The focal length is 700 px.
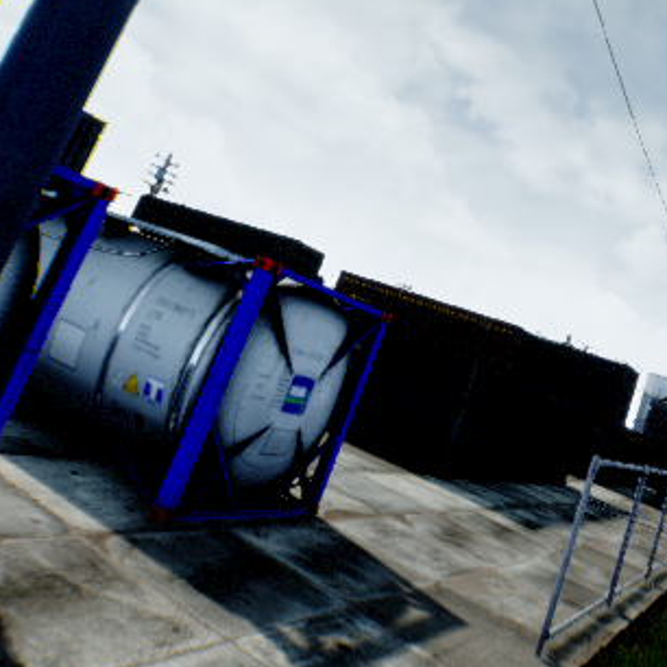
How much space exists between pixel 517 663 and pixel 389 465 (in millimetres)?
9657

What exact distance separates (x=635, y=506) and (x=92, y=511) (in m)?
7.86

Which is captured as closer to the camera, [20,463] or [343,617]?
[343,617]

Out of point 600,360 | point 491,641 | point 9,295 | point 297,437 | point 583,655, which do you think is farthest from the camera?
point 600,360

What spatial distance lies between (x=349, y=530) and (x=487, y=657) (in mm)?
3267

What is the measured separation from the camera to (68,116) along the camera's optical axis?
8.55 feet

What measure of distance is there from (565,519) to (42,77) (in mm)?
18449

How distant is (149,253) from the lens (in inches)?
392

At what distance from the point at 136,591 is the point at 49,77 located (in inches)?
197

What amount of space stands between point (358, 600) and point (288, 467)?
8.21 feet

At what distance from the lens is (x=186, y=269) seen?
9500 mm

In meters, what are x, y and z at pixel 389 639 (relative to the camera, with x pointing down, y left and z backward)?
(2.83, -0.61, -7.21)

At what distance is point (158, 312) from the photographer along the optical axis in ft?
30.1

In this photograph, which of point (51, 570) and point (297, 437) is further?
point (297, 437)

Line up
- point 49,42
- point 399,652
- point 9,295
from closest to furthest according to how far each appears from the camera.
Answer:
point 49,42, point 9,295, point 399,652

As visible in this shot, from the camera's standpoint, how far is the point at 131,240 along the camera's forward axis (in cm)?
1036

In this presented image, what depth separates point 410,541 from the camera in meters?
11.1

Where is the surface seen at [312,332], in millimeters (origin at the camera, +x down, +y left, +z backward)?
(-78, 199, -9485)

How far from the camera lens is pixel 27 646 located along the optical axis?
17.3 ft

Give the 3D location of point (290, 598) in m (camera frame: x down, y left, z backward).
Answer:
(2.48, 0.32, -7.44)

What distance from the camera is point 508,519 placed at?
15678 mm

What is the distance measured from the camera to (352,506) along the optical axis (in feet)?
39.3

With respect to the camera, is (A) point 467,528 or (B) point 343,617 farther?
(A) point 467,528
